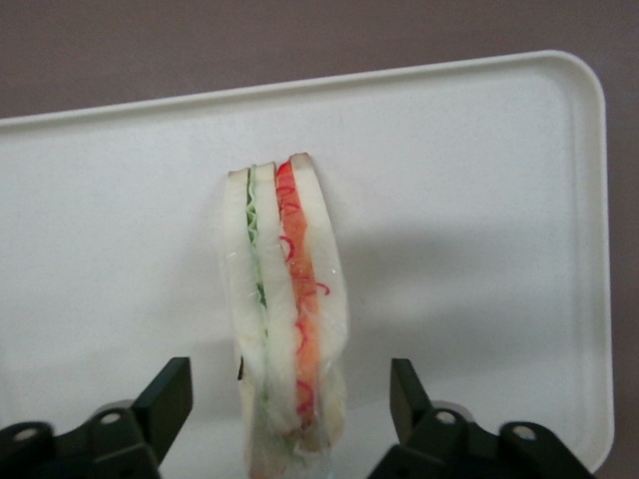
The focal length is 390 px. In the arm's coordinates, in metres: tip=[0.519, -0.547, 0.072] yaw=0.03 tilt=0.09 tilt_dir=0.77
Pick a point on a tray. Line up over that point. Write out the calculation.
Tray: pixel (462, 169)
Spot straight below the gripper: (293, 368)
Gap right in the image ≈ 0.099 m
Gap up in the image ≈ 0.088 m
Image right, in the arm's axes = (cos(yaw), sin(yaw)) = (cos(0.03), sin(0.03)) = (1.000, 0.030)
Image up, in the arm's axes = (-sin(yaw), cos(yaw)) = (-0.030, 1.000)
Move = gap right × image right + gap up × image up = 0.099 × (1.000, 0.030) + 0.088 × (-0.030, 1.000) = (0.096, 0.091) m
Goal = tip + move = (0.519, -0.547) + (0.096, 0.091) = (0.615, -0.456) m
Length of the move = √(0.096² + 0.091²) = 0.132 m
Lined up to begin with (within 0.02 m)? 0.132 ≥ 0.02, so no
